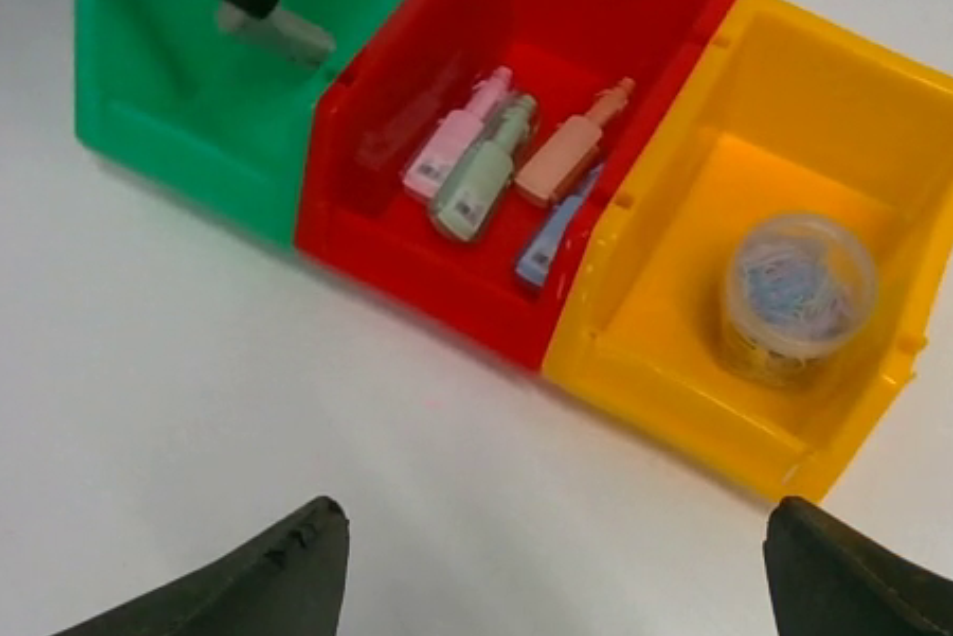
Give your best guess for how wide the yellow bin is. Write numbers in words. twelve centimetres
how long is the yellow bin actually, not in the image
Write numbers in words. eighteen centimetres
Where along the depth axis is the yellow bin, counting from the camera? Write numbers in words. thirty-seven centimetres
